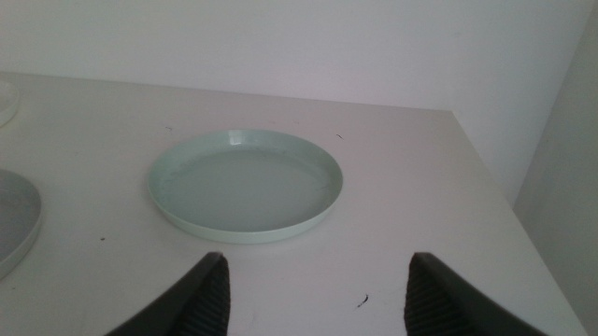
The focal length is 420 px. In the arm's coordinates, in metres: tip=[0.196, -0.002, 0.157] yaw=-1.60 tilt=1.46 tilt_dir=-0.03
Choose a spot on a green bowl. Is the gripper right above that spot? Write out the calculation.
Green bowl: pixel (245, 187)
Going straight down, the gripper lands: below the image
Error right in the image ≈ -0.056 m
Error up in the image ≈ 0.270 m
Image right, in the arm's axes = (cos(yaw), sin(yaw)) = (cos(-1.60), sin(-1.60)) = (-0.029, -1.000)
Image up, in the arm's axes = (-sin(yaw), cos(yaw)) = (1.000, -0.029)
Move = error right × image right + error up × image up = -0.056 × (-0.029, -1.000) + 0.270 × (1.000, -0.029) = (0.272, 0.048) m
New position = tip + move = (0.196, -0.002) + (0.272, 0.048) = (0.468, 0.046) m
Distance to move = √(0.272² + 0.048²) = 0.276 m
Lined up (within 0.02 m)? 0.276 ≥ 0.02, so no
